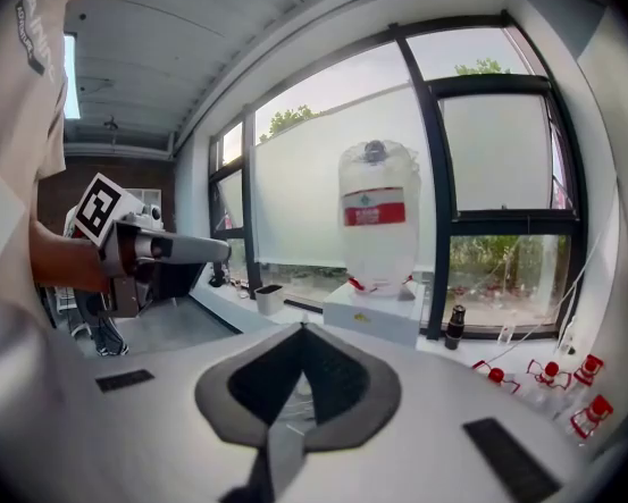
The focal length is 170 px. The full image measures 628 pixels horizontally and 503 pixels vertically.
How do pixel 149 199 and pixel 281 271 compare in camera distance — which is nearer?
pixel 281 271

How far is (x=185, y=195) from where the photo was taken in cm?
212.3

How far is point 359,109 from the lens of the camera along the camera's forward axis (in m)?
1.005

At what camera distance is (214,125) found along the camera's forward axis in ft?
5.923

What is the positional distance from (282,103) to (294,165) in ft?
2.505

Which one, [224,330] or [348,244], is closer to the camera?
[348,244]

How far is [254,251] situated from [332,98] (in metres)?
1.637

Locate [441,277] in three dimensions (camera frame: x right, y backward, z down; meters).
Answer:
(0.707, -0.841, 0.155)

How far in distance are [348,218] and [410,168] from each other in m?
0.240

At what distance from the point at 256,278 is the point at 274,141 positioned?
1450 millimetres

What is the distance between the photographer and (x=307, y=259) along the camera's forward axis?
146.8cm

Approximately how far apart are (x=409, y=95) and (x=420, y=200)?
2.382 feet

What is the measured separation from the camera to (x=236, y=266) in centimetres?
213.5

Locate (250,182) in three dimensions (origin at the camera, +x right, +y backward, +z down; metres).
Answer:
(-0.693, -1.702, -0.752)

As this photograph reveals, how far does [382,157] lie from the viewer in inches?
16.57

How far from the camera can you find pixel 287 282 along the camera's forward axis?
1.690 m

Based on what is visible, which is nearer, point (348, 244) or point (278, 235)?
point (348, 244)

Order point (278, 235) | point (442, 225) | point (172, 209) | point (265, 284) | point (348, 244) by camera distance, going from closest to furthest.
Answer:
point (348, 244)
point (442, 225)
point (278, 235)
point (265, 284)
point (172, 209)

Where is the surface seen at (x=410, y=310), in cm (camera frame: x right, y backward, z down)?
(26.3, -43.0, 16.4)

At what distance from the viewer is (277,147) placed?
1.474 metres

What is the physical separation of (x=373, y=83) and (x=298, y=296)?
1.894m

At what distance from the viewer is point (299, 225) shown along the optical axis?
4.788ft

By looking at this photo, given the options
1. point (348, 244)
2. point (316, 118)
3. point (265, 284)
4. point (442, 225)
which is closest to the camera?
point (348, 244)
